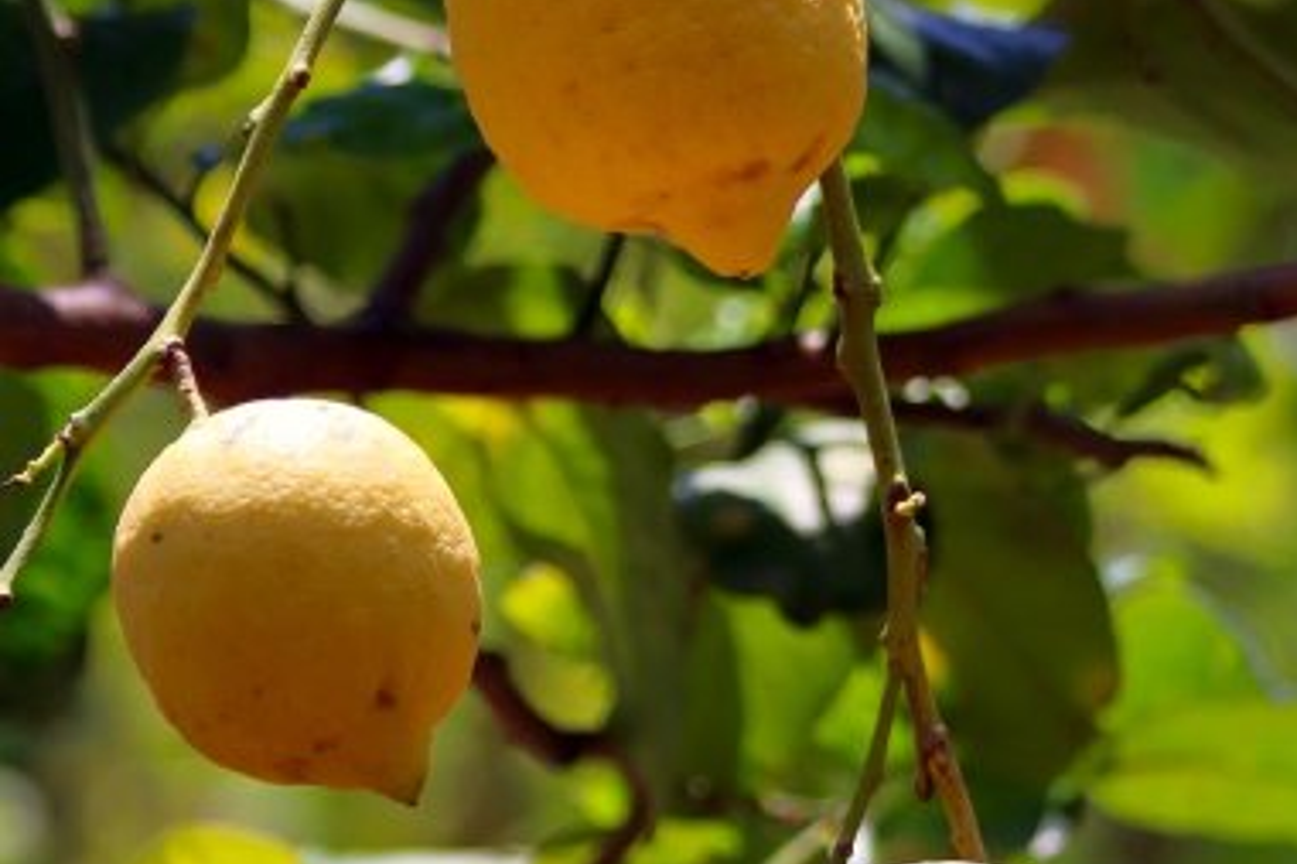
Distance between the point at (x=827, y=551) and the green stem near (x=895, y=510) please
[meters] 0.301
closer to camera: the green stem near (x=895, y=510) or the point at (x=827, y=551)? green stem near (x=895, y=510)
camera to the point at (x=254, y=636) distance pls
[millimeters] 808
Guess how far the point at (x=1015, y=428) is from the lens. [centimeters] 110.6
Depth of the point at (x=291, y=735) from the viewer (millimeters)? 819
